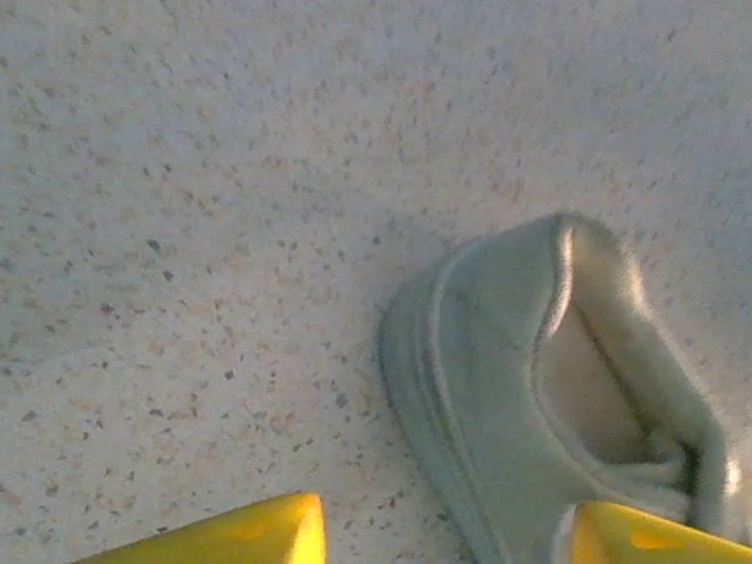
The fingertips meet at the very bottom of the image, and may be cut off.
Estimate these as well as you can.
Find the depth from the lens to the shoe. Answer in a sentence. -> The estimated depth of the shoe from the camera is 18.5 cm.
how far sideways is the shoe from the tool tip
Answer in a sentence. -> Seen from the wrist camera, the shoe is offset from the fingertips by 2.5 cm to the right.
